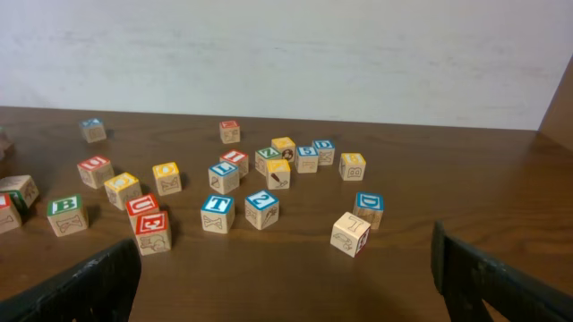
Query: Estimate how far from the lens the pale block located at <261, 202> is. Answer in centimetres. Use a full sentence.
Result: The estimated depth of the pale block located at <261, 202> from the camera is 33.3 cm.
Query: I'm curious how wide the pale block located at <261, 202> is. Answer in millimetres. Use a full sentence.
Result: From the image, the width of the pale block located at <261, 202> is estimated at 39 mm.
